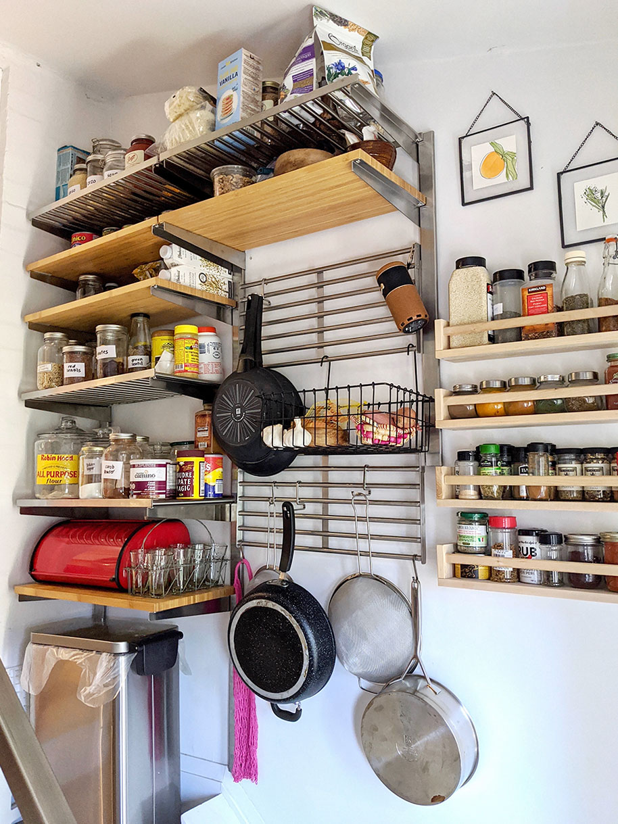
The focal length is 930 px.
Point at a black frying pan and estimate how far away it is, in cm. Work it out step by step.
Pixel: (282, 636)
Endpoints: (283, 503), (285, 720)
Apparent span = √((285 - 283)² + (720 - 503)²) = 217 px
Actual span ≈ 46.5 cm
Depth = focal length · actual span / apparent span = 930 · 46.5 / 217 = 199.3 cm
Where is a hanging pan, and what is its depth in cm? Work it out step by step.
Pixel: (418, 733)
Endpoints: (415, 565), (429, 804)
Apparent span = √((429 - 415)² + (804 - 565)²) = 239 px
Actual span ≈ 47.3 cm
Depth = focal length · actual span / apparent span = 930 · 47.3 / 239 = 184.1 cm
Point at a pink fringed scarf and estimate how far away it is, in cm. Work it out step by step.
Pixel: (245, 710)
Endpoints: (240, 560), (246, 778)
Apparent span = √((246 - 240)² + (778 - 560)²) = 218 px
Actual span ≈ 50.6 cm
Depth = focal length · actual span / apparent span = 930 · 50.6 / 218 = 215.9 cm
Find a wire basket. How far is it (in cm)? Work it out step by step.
Pixel: (349, 420)
Endpoints: (262, 422), (430, 418)
Apparent span = √((430 - 262)² + (422 - 418)²) = 168 px
Actual span ≈ 34.4 cm
Depth = focal length · actual span / apparent span = 930 · 34.4 / 168 = 190.4 cm
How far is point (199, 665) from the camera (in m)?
2.308
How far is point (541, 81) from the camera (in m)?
1.867
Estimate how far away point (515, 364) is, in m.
1.846
